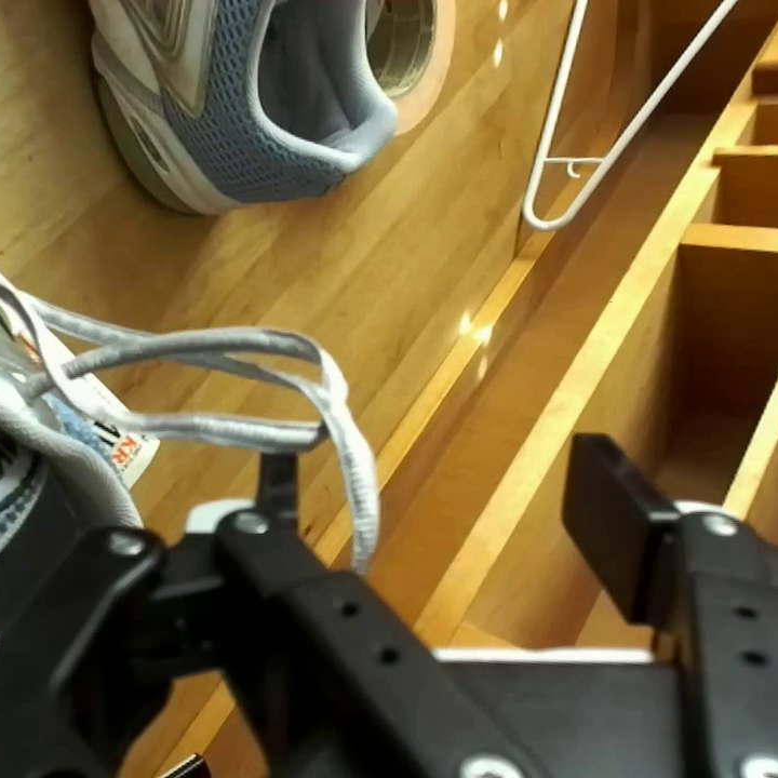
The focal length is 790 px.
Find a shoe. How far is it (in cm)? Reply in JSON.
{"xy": [250, 111], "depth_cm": 29.4}
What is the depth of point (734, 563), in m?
0.112
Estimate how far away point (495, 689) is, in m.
0.089
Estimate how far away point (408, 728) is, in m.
0.074
